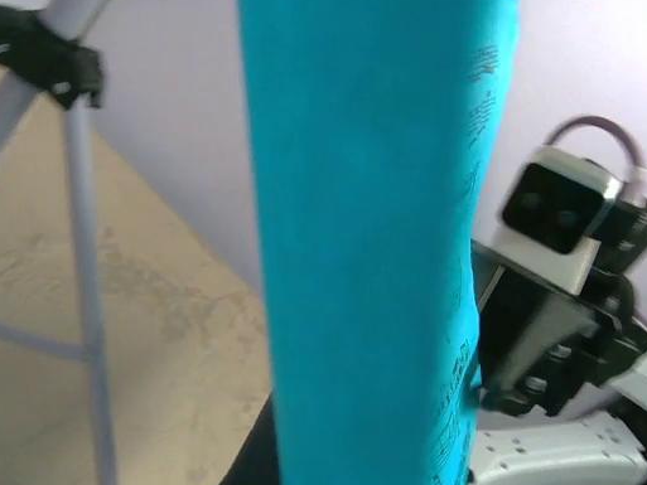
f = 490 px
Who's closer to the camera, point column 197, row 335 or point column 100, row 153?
point column 197, row 335
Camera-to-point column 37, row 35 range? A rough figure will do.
0.23 metres
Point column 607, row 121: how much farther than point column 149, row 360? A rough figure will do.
0.18 metres
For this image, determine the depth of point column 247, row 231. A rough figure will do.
0.80 metres
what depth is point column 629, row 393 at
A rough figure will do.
0.43 metres
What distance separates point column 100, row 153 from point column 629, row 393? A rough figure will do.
0.71 metres
